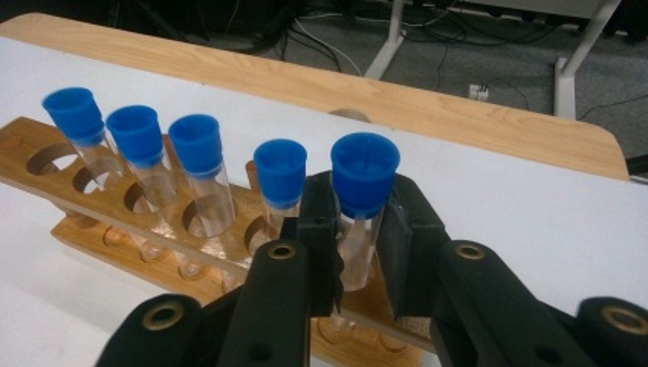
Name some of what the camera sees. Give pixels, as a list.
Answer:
- end test tube (361, 207)

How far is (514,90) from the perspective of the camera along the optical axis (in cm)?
137.8

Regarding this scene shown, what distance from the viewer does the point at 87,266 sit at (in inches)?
8.49

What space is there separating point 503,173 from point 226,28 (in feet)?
4.797

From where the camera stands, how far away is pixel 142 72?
36.2cm

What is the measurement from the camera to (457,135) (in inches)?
12.54

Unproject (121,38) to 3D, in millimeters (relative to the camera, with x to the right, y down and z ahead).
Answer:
(-278, -200, 454)

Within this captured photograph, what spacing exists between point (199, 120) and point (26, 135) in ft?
0.404

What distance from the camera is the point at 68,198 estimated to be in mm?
145

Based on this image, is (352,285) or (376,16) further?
(376,16)

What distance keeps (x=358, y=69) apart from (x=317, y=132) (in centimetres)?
131.3

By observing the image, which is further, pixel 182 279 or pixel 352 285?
pixel 182 279

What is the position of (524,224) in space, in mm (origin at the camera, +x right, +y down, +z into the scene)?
(142, 28, 232)

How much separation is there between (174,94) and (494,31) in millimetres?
1831

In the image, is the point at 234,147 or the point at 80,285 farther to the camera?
the point at 234,147

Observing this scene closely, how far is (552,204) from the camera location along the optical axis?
0.242 meters

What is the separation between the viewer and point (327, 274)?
79mm

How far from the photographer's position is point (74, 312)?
0.197m
